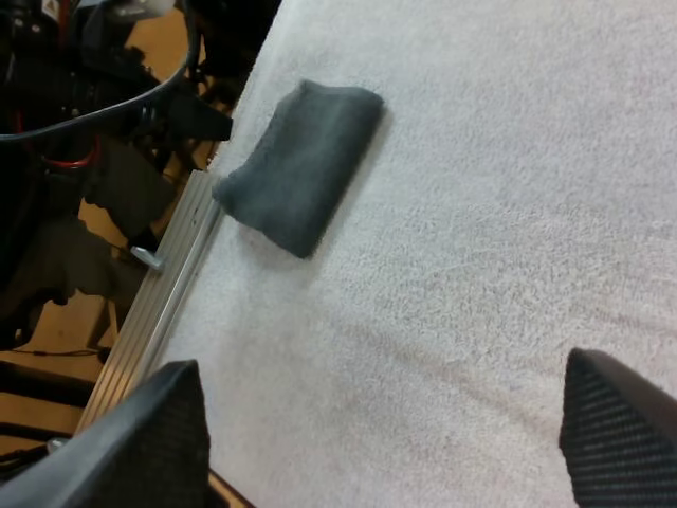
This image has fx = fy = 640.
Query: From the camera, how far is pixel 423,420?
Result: Roughly 41.0 cm from the viewpoint.
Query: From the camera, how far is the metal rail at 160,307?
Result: Roughly 70.3 cm from the viewpoint.
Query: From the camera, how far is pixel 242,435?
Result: Roughly 53.3 cm from the viewpoint.
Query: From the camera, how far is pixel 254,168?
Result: Roughly 60.2 cm from the viewpoint.
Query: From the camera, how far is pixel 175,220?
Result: Roughly 75.3 cm from the viewpoint.
